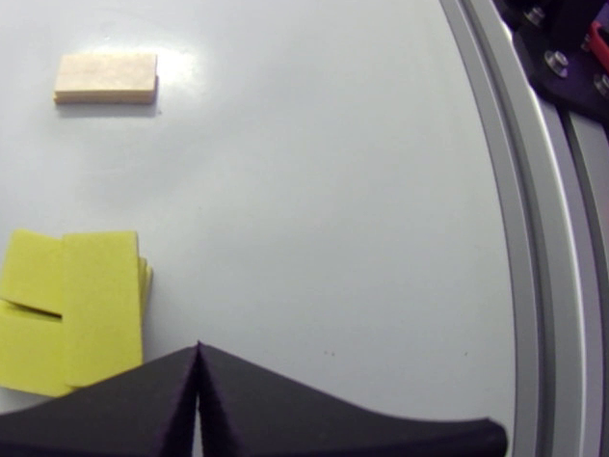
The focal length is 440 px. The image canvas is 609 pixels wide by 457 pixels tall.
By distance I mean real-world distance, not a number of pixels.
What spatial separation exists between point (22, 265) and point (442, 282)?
14.9cm

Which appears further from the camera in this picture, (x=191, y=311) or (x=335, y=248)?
(x=335, y=248)

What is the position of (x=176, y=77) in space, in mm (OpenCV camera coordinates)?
(-49, -62, 164)

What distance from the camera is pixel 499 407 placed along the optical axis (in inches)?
6.23

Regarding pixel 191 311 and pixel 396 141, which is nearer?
pixel 191 311

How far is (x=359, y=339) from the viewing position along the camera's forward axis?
0.150 meters

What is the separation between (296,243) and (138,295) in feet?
0.206

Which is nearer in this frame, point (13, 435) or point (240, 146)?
point (13, 435)

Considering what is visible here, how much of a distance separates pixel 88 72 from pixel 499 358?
0.200 meters

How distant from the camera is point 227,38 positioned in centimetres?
17.8

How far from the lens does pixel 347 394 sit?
143 mm

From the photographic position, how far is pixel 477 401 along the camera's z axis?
15.6 cm

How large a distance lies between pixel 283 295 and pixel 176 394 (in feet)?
0.246

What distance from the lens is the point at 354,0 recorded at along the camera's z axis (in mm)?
209

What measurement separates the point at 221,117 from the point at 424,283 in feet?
0.331

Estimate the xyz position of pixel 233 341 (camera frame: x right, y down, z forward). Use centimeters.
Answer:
(-2.2, 3.7, 13.9)

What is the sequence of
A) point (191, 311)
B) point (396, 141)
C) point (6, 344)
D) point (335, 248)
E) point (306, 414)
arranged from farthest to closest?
point (396, 141) → point (335, 248) → point (191, 311) → point (6, 344) → point (306, 414)

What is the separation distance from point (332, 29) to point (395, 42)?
34 mm

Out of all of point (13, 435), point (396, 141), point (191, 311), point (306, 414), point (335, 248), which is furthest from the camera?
point (396, 141)

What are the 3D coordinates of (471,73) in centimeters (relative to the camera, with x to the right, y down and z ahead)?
(9.1, -7.9, 20.8)

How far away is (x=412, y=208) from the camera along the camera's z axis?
0.570ft

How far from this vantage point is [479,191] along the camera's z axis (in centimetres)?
18.8

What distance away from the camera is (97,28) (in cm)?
16.3
